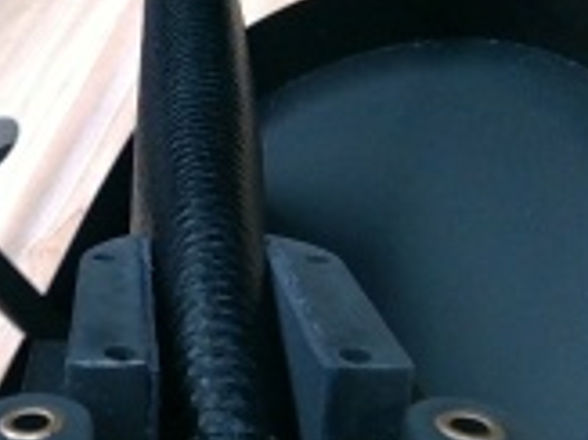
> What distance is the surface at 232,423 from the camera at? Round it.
about 8 centimeters
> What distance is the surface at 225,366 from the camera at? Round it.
about 9 centimeters
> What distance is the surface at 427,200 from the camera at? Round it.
about 24 centimeters
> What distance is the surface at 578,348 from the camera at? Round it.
about 20 centimeters
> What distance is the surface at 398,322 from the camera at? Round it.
about 22 centimeters
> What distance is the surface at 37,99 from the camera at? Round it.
about 38 centimeters
